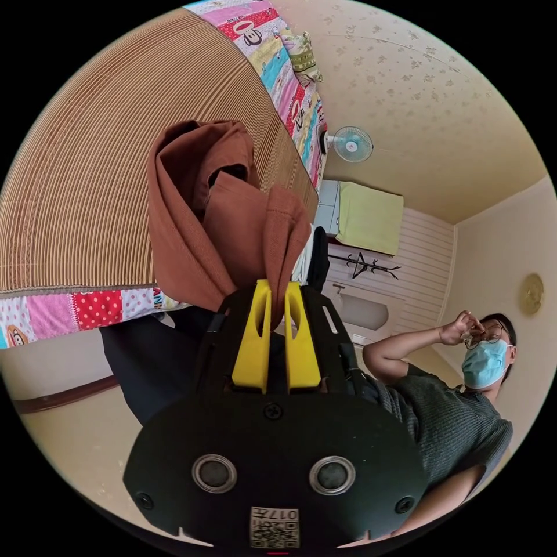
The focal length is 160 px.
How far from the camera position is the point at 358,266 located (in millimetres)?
2609

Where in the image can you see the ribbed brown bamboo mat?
[87, 191]

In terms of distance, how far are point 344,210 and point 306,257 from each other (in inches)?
71.98

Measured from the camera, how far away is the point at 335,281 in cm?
278.5

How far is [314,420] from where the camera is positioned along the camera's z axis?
43 millimetres

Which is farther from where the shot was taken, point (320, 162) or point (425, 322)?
point (425, 322)

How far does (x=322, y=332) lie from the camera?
0.083 meters

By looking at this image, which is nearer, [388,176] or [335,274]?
[388,176]

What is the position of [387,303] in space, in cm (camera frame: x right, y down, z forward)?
(188.4, 33.4, 249.5)

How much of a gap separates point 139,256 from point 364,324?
3130mm

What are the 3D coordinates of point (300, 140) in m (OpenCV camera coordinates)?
(0.134, -0.936, 0.814)

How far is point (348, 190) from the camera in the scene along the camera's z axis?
216.6 centimetres

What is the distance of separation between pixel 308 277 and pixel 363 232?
1.861 metres

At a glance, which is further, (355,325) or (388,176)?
(355,325)

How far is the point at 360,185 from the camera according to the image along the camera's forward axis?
212.0 cm

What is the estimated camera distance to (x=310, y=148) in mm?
977

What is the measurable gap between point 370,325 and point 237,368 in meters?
3.153

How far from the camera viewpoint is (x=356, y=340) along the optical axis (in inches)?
108.43
